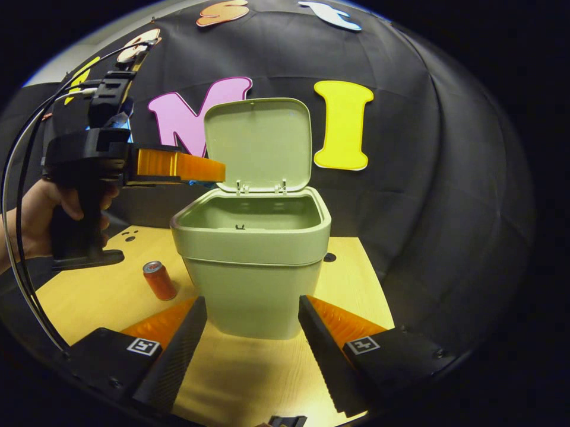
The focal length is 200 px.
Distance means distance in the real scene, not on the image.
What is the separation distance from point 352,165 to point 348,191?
9.6 centimetres

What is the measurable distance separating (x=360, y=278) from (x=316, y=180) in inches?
13.88

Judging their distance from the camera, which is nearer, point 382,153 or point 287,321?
point 287,321

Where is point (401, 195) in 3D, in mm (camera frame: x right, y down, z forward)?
(398, -71, 557)

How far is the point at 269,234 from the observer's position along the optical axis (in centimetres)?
19.8

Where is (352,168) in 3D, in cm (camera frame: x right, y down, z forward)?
(20.2, -14.7, 52.4)

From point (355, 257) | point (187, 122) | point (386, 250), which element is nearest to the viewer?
point (187, 122)

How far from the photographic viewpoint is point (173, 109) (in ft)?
1.40

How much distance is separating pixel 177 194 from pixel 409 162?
2.678 feet

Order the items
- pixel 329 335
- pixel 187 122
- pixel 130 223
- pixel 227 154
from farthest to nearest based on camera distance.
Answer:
1. pixel 130 223
2. pixel 187 122
3. pixel 227 154
4. pixel 329 335

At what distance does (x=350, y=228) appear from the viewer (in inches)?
25.95

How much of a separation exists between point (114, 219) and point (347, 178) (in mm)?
1135

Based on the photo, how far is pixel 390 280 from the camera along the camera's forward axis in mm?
689

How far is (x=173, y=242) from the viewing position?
688 mm

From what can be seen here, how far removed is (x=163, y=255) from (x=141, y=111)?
2.012 feet

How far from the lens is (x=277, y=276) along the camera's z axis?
0.22 metres

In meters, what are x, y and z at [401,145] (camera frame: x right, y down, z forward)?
(0.363, -0.230, 0.465)

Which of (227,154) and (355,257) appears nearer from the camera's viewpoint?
(227,154)

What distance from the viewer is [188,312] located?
0.10 m

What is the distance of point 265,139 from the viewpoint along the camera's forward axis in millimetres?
322

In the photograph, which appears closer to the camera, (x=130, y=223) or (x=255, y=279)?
(x=255, y=279)

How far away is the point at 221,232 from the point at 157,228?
83.0 cm

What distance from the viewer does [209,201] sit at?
0.34 meters
